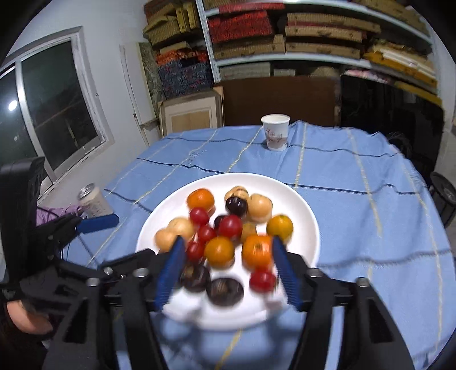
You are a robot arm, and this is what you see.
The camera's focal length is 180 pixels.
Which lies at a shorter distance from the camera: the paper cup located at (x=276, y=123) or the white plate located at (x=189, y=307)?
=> The white plate, I think.
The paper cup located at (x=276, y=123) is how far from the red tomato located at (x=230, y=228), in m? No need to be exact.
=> Roughly 0.29 meters in a straight line.
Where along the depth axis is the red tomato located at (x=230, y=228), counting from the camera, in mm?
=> Depth: 216 millimeters.
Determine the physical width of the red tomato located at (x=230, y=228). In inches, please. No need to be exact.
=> My estimate is 1 inch.
